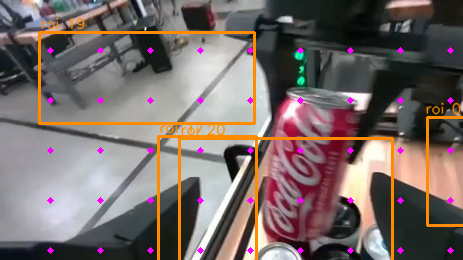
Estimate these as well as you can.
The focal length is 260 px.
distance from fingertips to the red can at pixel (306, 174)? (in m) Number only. 0.095
